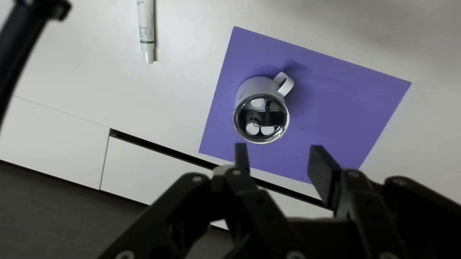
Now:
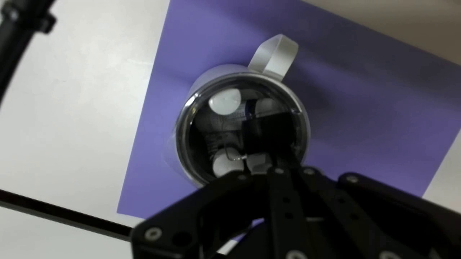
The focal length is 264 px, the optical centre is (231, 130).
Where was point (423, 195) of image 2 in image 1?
[372, 149]
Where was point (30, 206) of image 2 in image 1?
[156, 148]
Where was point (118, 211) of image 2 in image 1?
[199, 151]
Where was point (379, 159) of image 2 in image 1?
[343, 128]
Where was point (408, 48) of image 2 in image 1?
[359, 67]
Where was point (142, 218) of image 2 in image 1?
[211, 156]
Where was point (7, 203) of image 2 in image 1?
[146, 146]
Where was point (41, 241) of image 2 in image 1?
[161, 165]
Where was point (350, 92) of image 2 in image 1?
[325, 91]
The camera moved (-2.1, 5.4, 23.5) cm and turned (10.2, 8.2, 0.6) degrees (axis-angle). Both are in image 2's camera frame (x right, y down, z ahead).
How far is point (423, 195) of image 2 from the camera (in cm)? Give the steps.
Same point in image 1: (372, 149)
Lens distortion: small
With the camera's turn undone = (372, 149) rotated by (-10.2, -8.2, -0.6) degrees = (330, 193)
Shift in x = 330 - 423 = -93 px
Pixels from centre = 330 - 231 = 99 px
Depth = (focal length * move right - pixels from centre * move ahead) / shift = (264 * (-2.1) - 99 * 23.5) / (-93) = (-554.4 - 2326.5) / (-93) = -2880.9 / (-93) = 31.0 cm
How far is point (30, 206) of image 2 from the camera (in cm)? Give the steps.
Same point in image 1: (156, 148)
Lens distortion: small
With the camera's turn undone = (156, 148) rotated by (-10.2, -8.2, -0.6) degrees = (111, 200)
Shift in x = 111 - 30 = 81 px
Pixels from centre = 111 - 231 = -120 px
Depth = (focal length * move right - pixels from centre * move ahead) / shift = (264 * (-2.1) - (-120) * 23.5) / 81 = (-554.4 - (-2820)) / 81 = 2265.6 / 81 = 28.0 cm
